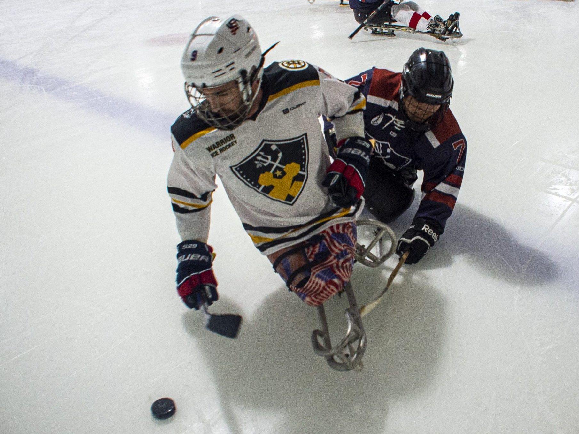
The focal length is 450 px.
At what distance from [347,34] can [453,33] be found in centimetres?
113

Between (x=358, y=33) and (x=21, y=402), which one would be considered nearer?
(x=21, y=402)

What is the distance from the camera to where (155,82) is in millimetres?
3786

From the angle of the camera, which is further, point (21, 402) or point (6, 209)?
point (6, 209)

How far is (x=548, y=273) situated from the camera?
5.87 feet

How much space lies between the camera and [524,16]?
477cm

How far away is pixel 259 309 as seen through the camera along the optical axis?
5.78ft

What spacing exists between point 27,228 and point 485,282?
218 centimetres

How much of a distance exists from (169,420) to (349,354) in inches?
24.0

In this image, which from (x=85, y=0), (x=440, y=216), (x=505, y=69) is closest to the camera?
(x=440, y=216)

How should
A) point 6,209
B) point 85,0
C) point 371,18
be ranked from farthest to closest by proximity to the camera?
1. point 85,0
2. point 371,18
3. point 6,209

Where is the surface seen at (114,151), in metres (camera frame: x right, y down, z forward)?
(-1.11, -0.42, 2.87)

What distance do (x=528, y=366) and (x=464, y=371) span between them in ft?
0.71

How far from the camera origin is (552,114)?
286 cm

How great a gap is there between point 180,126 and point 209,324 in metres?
0.63

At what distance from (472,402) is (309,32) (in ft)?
13.9

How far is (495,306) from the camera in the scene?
5.52ft

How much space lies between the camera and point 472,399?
1.40 m

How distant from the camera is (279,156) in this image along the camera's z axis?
143 centimetres

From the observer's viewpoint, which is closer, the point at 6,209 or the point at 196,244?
the point at 196,244

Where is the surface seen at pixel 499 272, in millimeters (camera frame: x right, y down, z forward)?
(860, 229, 1812)

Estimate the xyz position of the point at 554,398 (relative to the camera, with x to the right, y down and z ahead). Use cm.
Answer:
(83, 57, 139)

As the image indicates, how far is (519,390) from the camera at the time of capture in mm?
1415
